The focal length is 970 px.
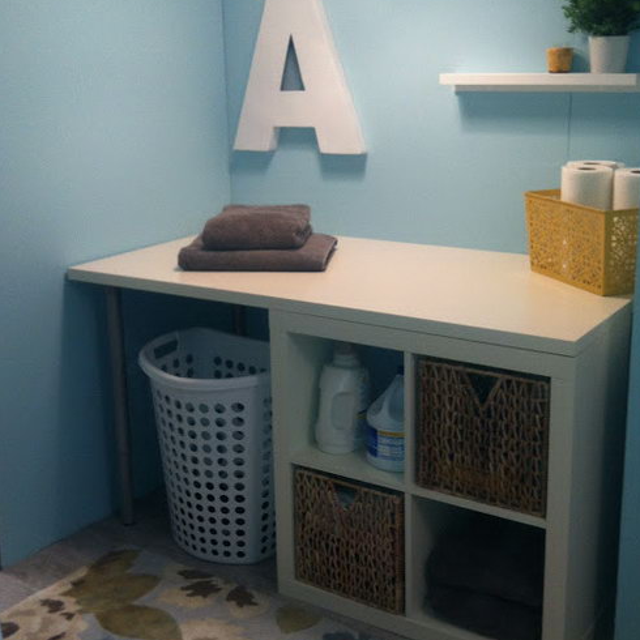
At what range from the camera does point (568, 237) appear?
6.77 feet

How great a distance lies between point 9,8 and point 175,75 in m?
0.57

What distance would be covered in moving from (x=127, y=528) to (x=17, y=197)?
0.94 m

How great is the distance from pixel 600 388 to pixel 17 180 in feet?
4.59

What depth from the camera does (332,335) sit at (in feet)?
6.67

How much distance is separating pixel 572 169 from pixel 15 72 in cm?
129

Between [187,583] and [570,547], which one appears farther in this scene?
[187,583]

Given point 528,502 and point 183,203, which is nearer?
point 528,502

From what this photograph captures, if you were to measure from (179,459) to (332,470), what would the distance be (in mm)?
459

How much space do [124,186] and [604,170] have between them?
1245mm

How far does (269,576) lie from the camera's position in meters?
2.39

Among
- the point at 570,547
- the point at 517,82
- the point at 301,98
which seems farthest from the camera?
the point at 301,98

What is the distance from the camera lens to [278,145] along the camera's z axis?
280 cm

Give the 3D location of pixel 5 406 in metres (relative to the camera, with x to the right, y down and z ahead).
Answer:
(-0.76, 0.21, 2.34)

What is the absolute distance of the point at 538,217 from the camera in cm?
216

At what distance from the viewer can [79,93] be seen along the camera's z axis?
240 cm

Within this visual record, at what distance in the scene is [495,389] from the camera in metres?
1.89

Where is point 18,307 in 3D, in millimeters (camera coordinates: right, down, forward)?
(-726, -30, 2334)

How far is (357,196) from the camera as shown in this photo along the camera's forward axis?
2.69 meters

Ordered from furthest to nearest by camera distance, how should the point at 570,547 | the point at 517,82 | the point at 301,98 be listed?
the point at 301,98, the point at 517,82, the point at 570,547

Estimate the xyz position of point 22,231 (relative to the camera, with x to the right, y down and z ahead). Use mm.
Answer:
(-710, -211, 2308)

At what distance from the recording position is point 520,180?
2413mm

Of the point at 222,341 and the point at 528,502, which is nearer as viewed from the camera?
the point at 528,502
